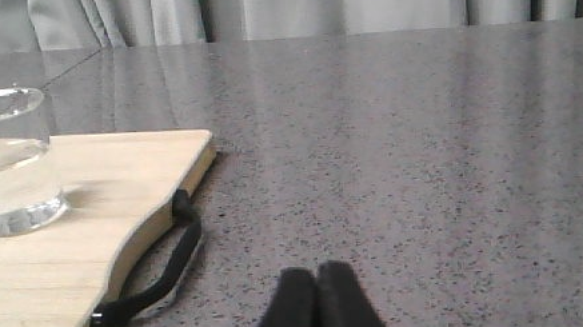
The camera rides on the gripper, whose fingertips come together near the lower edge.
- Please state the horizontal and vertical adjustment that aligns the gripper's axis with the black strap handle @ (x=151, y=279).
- Move the gripper 3.0 inches to the left and 3.8 inches down.
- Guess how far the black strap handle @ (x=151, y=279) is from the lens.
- Roughly 11.8 inches from the viewpoint.
